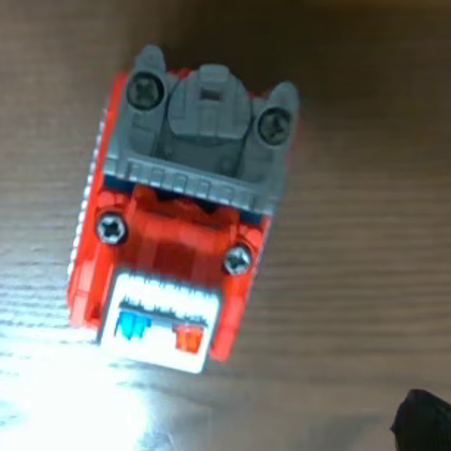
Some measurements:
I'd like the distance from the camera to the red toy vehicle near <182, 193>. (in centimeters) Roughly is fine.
approximately 14 cm

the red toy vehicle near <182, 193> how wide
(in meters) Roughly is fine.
approximately 0.06 m

